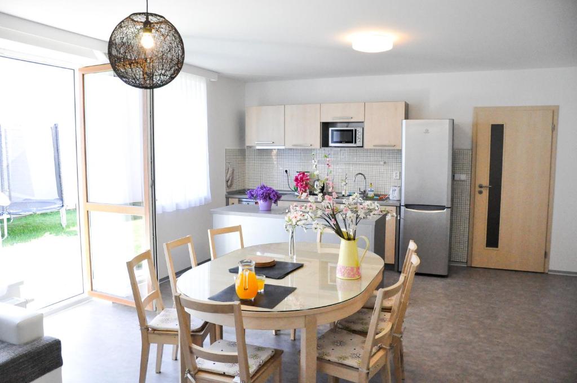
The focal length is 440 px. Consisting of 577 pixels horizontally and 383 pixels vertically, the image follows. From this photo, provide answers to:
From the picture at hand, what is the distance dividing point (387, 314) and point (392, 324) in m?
0.51

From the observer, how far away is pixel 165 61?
87.4 inches

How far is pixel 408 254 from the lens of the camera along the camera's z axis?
120 inches

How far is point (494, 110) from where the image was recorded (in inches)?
219

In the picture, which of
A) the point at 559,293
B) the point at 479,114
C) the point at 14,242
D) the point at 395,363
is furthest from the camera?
the point at 14,242

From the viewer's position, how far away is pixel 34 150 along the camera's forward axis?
787 centimetres

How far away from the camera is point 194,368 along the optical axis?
2193 mm

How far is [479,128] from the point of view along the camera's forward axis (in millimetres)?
5637

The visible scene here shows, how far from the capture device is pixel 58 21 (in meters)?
3.50

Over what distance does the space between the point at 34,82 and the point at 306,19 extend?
6.75m

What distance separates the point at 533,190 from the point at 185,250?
175 inches

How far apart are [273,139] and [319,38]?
2.50 metres

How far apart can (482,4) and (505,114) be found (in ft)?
9.45

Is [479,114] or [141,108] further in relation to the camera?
[479,114]

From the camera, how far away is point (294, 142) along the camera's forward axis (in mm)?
6211

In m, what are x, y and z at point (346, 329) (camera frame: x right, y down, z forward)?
(0.37, 0.86, 2.76)

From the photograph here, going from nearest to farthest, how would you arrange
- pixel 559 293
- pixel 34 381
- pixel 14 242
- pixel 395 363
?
1. pixel 34 381
2. pixel 395 363
3. pixel 559 293
4. pixel 14 242

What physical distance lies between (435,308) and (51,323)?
3.54m

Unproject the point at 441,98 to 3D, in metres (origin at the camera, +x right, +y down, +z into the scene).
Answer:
(2.00, -1.22, 5.77)

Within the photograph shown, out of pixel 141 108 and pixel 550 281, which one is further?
pixel 550 281

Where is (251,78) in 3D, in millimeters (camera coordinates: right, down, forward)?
(-525, -1616, 6281)

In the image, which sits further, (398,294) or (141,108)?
(141,108)

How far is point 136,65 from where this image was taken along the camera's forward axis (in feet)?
7.20
